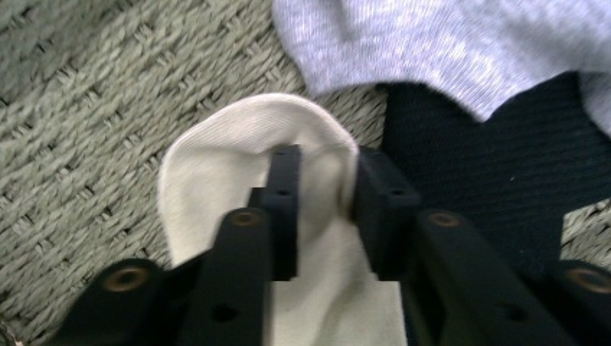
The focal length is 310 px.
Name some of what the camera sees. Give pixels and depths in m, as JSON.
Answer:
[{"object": "black garment", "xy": [505, 157], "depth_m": 0.101}, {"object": "grey sock", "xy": [446, 49], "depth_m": 0.085}, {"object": "cream sock", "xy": [216, 188], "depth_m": 0.101}]

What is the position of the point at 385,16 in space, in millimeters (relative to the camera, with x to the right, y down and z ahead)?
(22, -43, 85)

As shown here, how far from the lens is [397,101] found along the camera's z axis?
0.100 meters

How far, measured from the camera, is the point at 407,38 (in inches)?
3.38

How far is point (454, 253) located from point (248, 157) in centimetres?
6.5

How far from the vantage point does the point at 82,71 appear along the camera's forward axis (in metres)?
0.106

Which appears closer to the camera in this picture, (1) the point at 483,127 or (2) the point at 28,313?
(1) the point at 483,127

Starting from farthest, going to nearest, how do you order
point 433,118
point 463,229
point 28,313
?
point 28,313
point 433,118
point 463,229

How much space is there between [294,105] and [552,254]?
107 mm

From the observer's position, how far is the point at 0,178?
0.111m

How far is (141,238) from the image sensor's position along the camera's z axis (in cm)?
11.7

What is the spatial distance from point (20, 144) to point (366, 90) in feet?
0.403

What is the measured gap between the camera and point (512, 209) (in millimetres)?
106

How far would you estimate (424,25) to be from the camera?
8.5 cm

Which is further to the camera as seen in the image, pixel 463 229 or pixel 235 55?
pixel 235 55

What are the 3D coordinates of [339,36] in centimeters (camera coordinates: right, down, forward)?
(1.0, -4.0, 9.2)

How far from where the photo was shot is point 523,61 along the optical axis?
8.5cm
